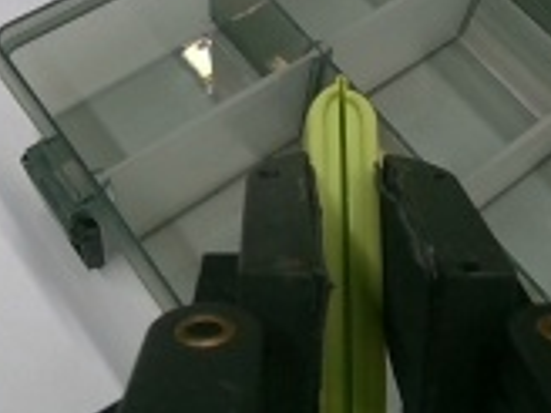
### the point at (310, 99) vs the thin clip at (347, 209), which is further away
The point at (310, 99)

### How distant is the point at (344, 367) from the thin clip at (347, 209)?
Approximately 1.9 cm

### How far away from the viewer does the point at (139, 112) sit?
Approximately 21.5 cm

